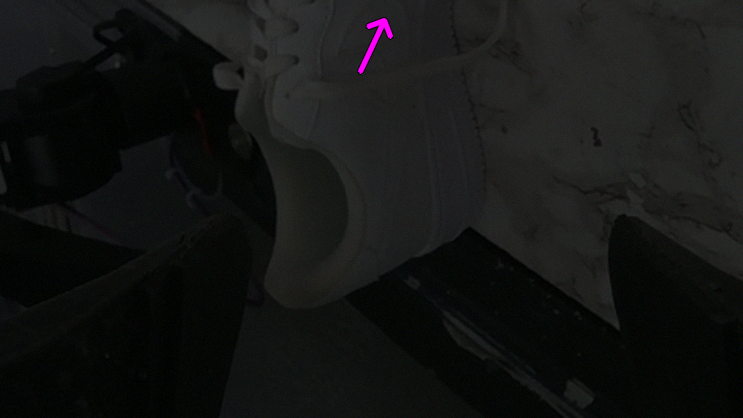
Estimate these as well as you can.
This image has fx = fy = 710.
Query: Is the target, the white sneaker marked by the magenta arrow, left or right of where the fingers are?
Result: left
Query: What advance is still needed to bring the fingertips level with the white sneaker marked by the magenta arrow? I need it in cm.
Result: 15.0 centimetres
